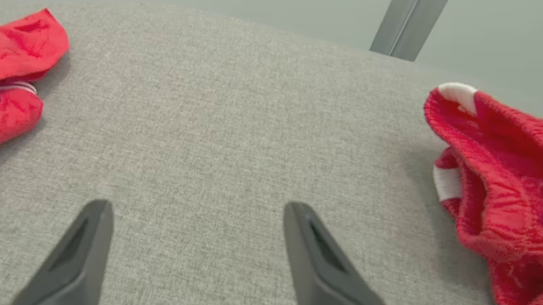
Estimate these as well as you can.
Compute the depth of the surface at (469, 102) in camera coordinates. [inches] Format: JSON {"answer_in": 8.6}
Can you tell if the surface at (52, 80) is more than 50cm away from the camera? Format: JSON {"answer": false}
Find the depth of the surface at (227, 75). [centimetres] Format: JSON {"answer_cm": 29.1}
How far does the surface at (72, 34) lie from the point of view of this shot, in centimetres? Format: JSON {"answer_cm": 29.5}
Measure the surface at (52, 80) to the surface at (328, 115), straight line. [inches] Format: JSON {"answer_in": 6.7}
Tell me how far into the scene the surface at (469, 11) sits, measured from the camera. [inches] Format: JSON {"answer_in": 26.7}
